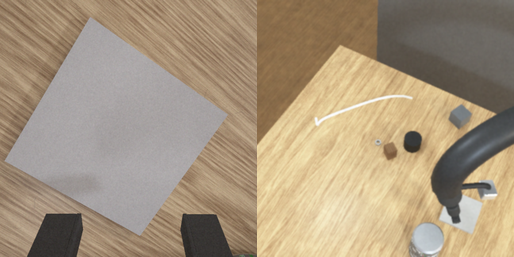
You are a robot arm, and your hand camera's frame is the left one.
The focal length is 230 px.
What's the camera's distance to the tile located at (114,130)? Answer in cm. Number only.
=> 12.9
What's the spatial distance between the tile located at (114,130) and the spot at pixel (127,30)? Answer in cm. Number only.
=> 5.6
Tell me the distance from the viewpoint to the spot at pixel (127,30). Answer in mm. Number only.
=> 127
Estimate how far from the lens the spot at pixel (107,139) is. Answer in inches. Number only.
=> 5.1
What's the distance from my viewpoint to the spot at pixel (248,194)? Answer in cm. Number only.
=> 14.6
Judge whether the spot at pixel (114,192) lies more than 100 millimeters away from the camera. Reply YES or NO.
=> YES.
